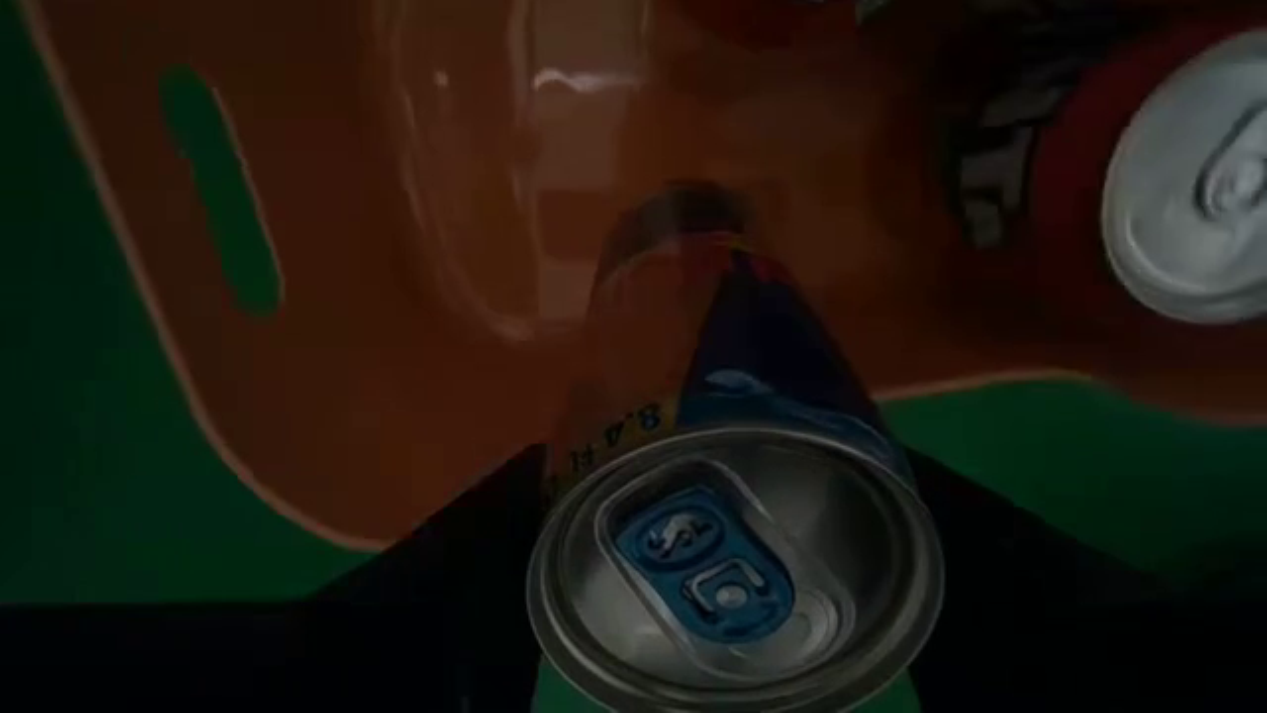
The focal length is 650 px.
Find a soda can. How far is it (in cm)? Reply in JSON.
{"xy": [737, 565], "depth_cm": 8.2}
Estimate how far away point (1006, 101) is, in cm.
15.9
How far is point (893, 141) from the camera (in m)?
0.235
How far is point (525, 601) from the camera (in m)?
0.079
